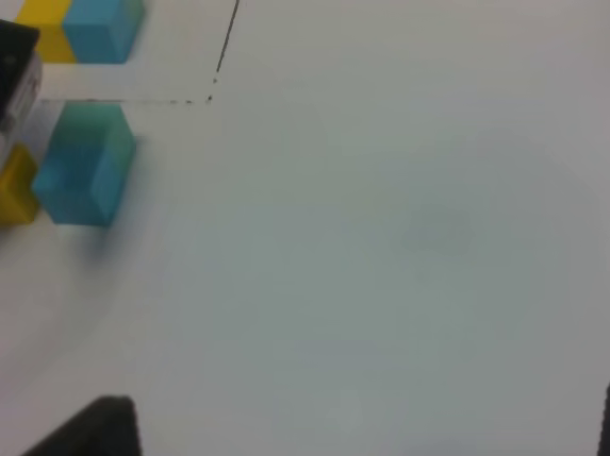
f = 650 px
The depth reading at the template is 509 millimetres.
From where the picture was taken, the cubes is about 423 millimetres away.
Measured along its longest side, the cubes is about 90 millimetres.
